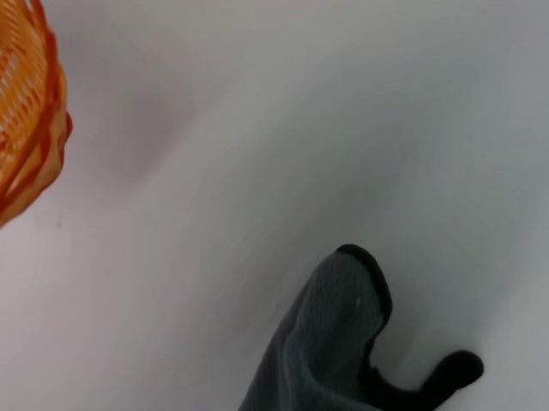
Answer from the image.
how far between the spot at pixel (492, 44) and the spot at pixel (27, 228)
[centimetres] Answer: 28.2 cm.
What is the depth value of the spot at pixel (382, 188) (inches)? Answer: 11.5 in.
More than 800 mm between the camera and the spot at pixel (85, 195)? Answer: No.
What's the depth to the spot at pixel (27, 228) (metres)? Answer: 0.308 m.
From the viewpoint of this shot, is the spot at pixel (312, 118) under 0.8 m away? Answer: Yes.
